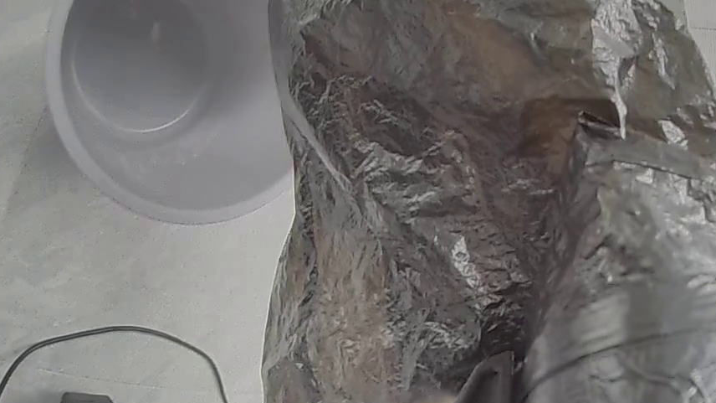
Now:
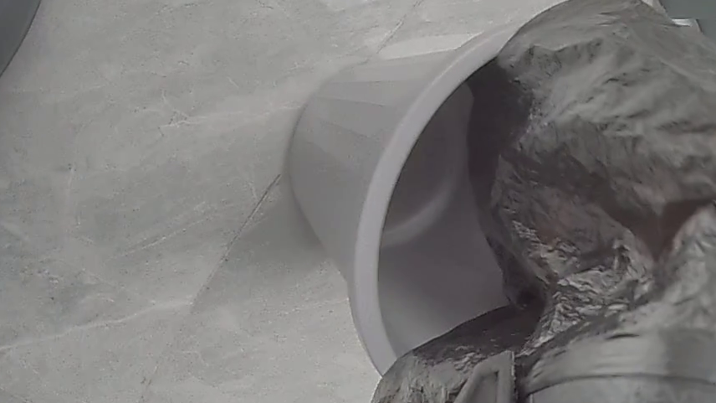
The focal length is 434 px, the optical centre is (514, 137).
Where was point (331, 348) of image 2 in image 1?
[130, 239]
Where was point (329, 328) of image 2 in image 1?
[124, 220]
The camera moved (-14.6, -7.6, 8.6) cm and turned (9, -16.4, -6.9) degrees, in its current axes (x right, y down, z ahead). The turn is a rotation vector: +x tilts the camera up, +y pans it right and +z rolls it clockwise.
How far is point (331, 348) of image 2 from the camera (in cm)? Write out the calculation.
Same point in image 1: (130, 239)
Lens distortion: too large to triangulate
Estimated depth ≈ 40.1 cm
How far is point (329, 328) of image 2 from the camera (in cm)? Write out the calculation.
Same point in image 1: (124, 220)
Lens distortion: too large to triangulate
Estimated depth ≈ 39.8 cm
